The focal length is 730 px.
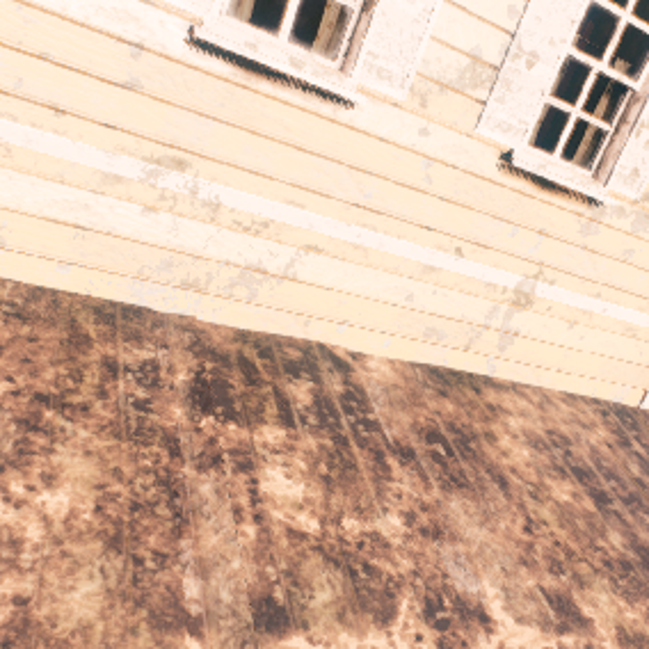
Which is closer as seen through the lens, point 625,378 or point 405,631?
point 405,631

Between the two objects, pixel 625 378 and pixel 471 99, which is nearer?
pixel 471 99

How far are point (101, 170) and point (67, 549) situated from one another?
2.08 meters

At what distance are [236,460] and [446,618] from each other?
4.07 ft

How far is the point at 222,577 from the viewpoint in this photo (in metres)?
2.99

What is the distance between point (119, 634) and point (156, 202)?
94.1 inches

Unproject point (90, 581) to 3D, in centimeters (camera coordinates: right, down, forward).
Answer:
(-81, 92, 278)

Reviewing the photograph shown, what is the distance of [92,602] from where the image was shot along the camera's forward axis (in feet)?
8.88

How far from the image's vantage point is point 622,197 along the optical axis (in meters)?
5.07

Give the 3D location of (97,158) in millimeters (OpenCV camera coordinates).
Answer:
(-1138, -854, 4095)

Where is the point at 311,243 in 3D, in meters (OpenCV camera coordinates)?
(-0.05, -0.49, 4.61)

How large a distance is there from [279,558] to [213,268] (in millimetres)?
1951

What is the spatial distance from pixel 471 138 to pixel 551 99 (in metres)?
0.65

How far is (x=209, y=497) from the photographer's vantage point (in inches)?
132

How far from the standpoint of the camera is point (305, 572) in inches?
124

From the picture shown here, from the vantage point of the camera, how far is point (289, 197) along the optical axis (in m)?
4.46

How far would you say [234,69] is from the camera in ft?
13.3

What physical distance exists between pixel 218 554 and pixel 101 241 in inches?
78.9

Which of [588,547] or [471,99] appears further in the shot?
[471,99]

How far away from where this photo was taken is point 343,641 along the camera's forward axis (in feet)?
9.54

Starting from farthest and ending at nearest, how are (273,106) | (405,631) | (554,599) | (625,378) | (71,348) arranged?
(625,378)
(273,106)
(71,348)
(554,599)
(405,631)

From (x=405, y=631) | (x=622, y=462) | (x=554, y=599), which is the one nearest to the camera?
(x=405, y=631)

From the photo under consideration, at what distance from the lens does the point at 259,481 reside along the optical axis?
3.57 meters
